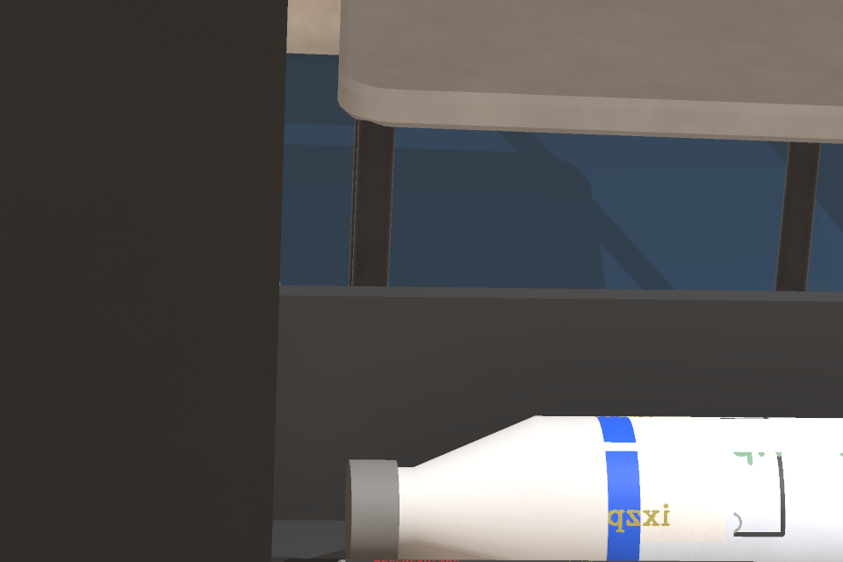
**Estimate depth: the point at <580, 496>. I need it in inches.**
About 35.4 inches from the camera.

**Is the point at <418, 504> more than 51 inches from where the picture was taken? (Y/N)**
N.

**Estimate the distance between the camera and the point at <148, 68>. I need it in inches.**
Approximately 18.6 inches.

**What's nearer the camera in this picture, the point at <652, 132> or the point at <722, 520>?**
the point at <722, 520>

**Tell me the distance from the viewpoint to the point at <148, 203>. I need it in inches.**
Somewhere near 18.9 inches.

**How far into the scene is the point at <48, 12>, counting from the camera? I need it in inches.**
18.4 inches from the camera.

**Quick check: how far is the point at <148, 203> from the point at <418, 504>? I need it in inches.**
Around 17.2 inches, point to point.

